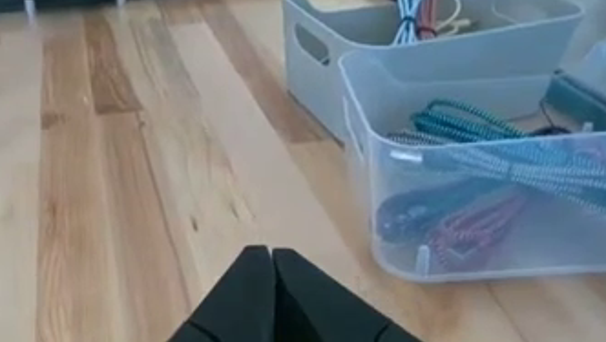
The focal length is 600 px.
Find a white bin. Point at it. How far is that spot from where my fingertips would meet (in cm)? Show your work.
Where the fingertips would meet: at (275, 270), depth ≈ 10.9 cm
White bin: at (511, 4), depth ≈ 49.2 cm
Forward = object depth − fingertip depth = 49.2 − 10.9 = 38.3 cm
Right of the fingertips ≈ 23.4 cm
Down from the fingertips ≈ -15.5 cm
Straight-line distance = √(forward² + right² + down²) = √(38.3² + 23.4² + (-15.5)²) = 47.5 cm
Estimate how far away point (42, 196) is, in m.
0.39
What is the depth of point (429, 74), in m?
0.40
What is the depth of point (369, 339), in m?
0.07
